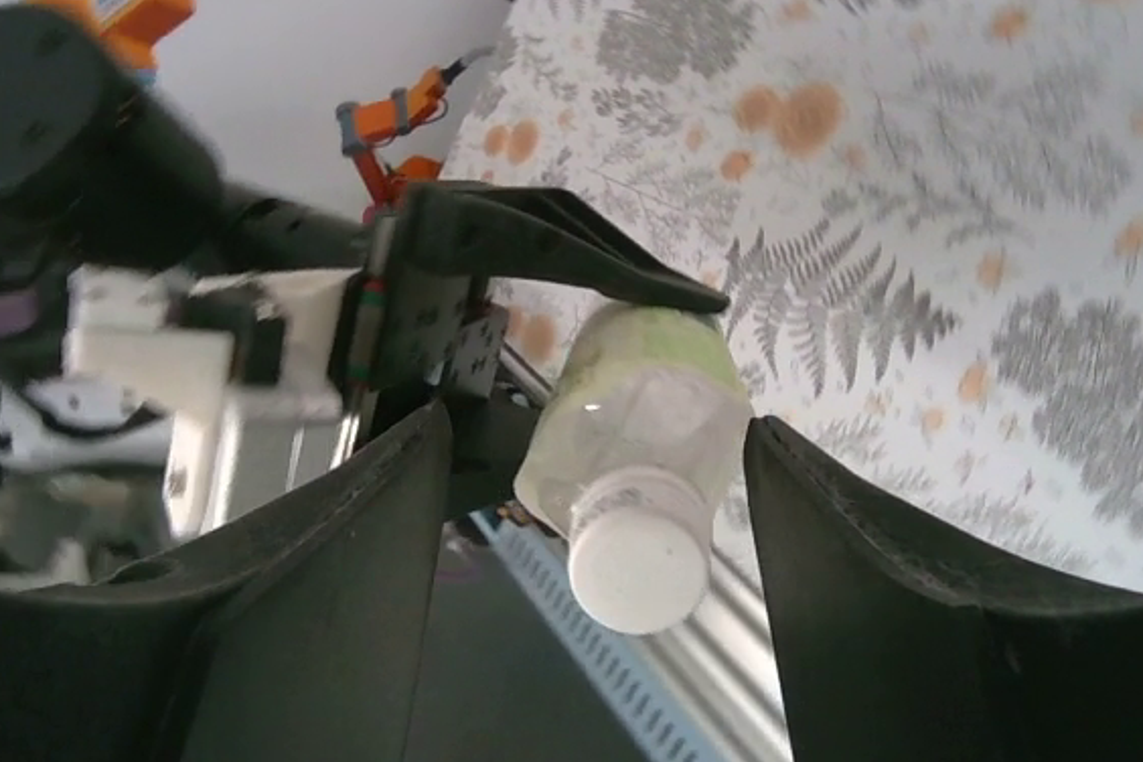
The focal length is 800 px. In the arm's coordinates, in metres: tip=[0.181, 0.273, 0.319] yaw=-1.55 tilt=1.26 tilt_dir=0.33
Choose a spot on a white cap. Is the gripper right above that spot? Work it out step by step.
White cap: at (639, 529)
Where the gripper would land: (1064, 497)
Offset right in the picture ≈ -0.004 m
Offset up in the picture ≈ -0.019 m
Picture right, in the arm's axes = (cos(yaw), sin(yaw)) = (cos(-1.55), sin(-1.55)) = (0.021, -1.000)
Picture up, in the arm's axes = (-sin(yaw), cos(yaw)) = (1.000, 0.021)
Move = offset right × picture right + offset up × picture up = -0.004 × (0.021, -1.000) + (-0.019) × (1.000, 0.021) = (-0.019, 0.004) m
Goal = tip + move = (0.181, 0.273) + (-0.019, 0.004) = (0.162, 0.277) m
Length of the move = √((-0.019)² + 0.004²) = 0.019 m
Lined up (within 0.02 m)? 0.019 < 0.02, so yes
